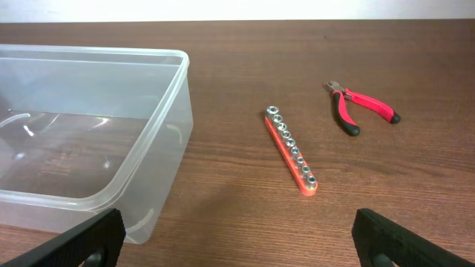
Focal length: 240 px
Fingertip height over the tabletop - 5 inches.
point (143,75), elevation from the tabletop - 3 inches.
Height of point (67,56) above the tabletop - 3 inches.
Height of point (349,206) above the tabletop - 0 inches.
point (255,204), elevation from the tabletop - 0 inches.
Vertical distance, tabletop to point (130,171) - 4 inches.
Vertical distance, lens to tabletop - 9 inches.
